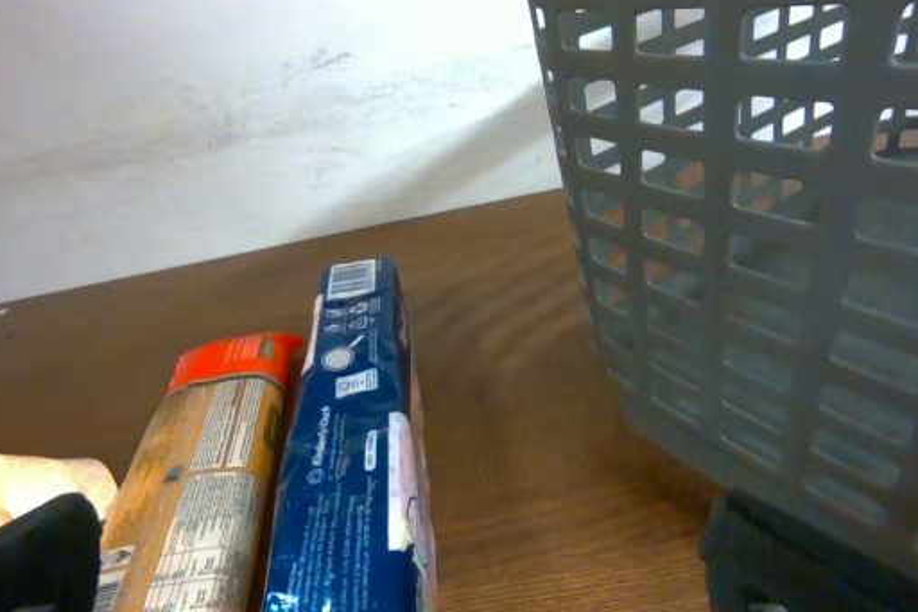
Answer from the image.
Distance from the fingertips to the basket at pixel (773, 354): 16.3cm.
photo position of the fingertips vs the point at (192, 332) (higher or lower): Lower.
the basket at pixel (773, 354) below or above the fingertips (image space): Above.
